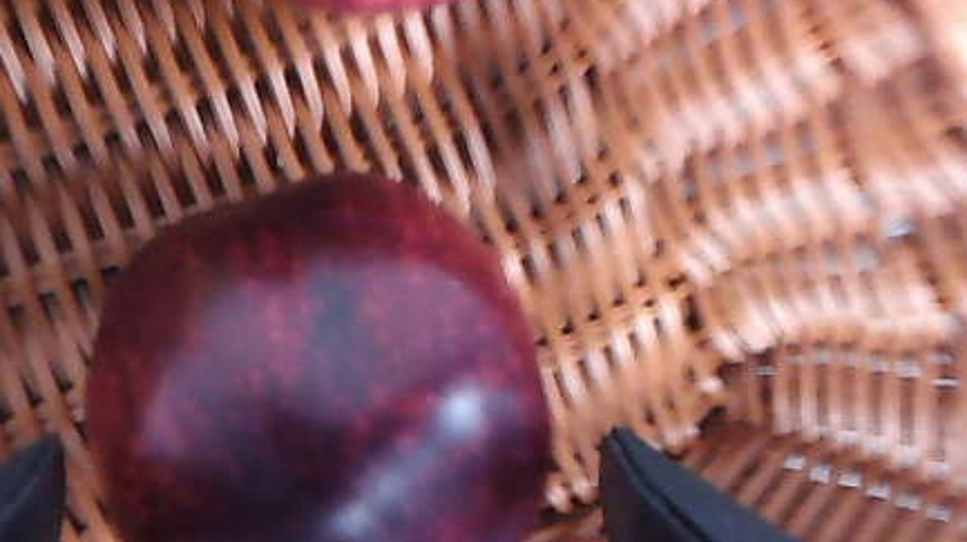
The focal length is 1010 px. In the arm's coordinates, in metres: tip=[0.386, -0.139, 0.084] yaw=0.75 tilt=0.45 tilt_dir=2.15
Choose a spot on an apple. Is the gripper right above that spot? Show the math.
Apple: at (316, 409)
Spot straight below the gripper: (344, 463)
Error right in the picture: about -0.005 m
Error up in the picture: about 0.008 m
Picture right, in the arm's axes = (cos(yaw), sin(yaw)) = (cos(0.75), sin(0.75)) = (0.732, 0.682)
Picture up, in the arm's axes = (-sin(yaw), cos(yaw)) = (-0.682, 0.732)
Move = error right * picture right + error up * picture up = -0.005 * (0.732, 0.682) + 0.008 * (-0.682, 0.732) = (-0.009, 0.002) m
Goal = tip + move = (0.386, -0.139) + (-0.009, 0.002) = (0.377, -0.137) m
Length of the move = sqrt((-0.009)^2 + 0.002^2) = 0.009 m
Lined up (within 0.02 m)? 0.009 < 0.02, so yes
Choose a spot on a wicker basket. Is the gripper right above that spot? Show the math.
Wicker basket: at (733, 128)
Spot straight below the gripper: (344, 463)
Error right in the picture: about 0.064 m
Error up in the picture: about 0.047 m
Picture right, in the arm's axes = (cos(yaw), sin(yaw)) = (cos(0.75), sin(0.75)) = (0.732, 0.682)
Picture up, in the arm's axes = (-sin(yaw), cos(yaw)) = (-0.682, 0.732)
Move = error right * picture right + error up * picture up = 0.064 * (0.732, 0.682) + 0.047 * (-0.682, 0.732) = (0.015, 0.078) m
Goal = tip + move = (0.386, -0.139) + (0.015, 0.078) = (0.401, -0.061) m
Length of the move = sqrt(0.015^2 + 0.078^2) = 0.079 m
Lined up (within 0.02 m)? 0.079 >= 0.02, so no
